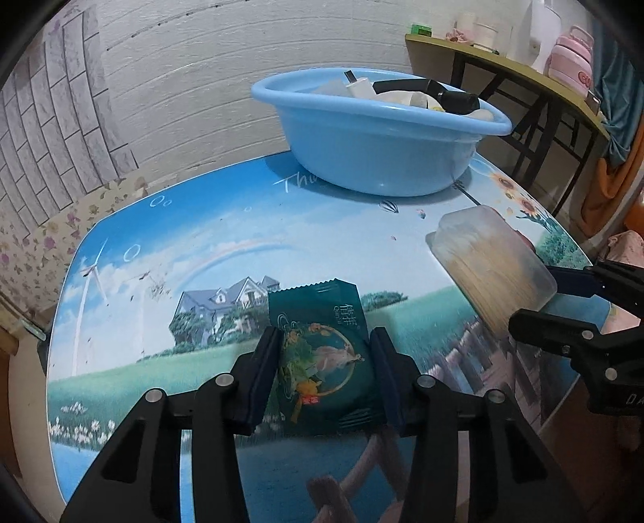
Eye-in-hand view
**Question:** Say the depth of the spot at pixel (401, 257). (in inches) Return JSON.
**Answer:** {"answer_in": 6.6}

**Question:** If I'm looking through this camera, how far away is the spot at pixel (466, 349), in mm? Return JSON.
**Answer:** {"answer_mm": 124}

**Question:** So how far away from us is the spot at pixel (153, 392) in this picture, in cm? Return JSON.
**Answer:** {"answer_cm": 6.2}

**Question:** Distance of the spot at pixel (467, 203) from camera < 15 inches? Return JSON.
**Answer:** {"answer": true}

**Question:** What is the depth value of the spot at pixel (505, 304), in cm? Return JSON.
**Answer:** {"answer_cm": 12.8}

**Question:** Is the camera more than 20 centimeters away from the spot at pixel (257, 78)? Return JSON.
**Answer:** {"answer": true}

